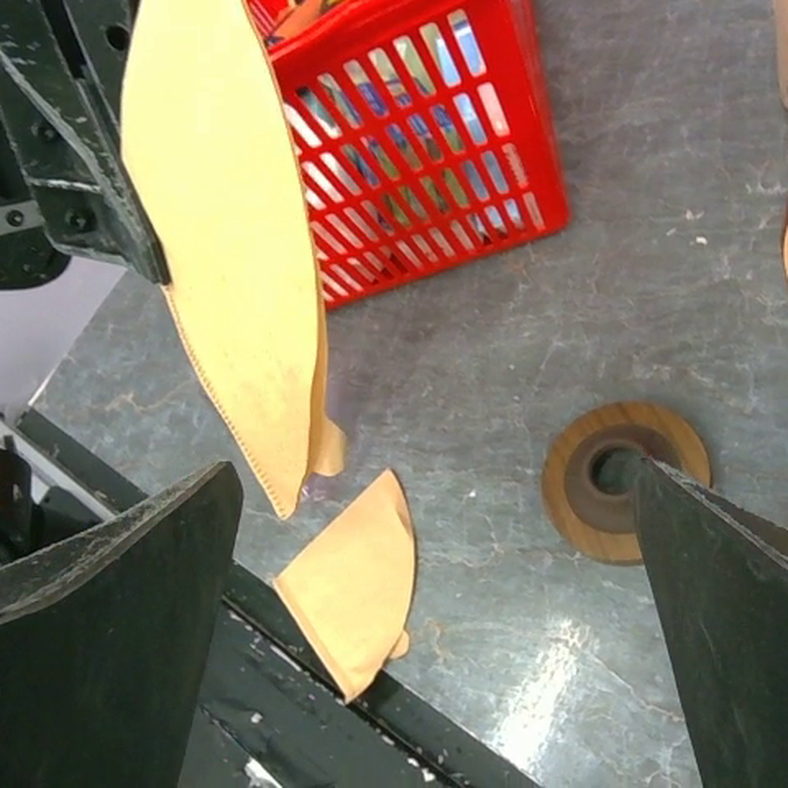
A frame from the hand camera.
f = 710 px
Relative to the end effector, the red basket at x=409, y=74 falls on the left.
Looking down the gripper's axis, the fingertips are behind the red basket by 0.308 m.
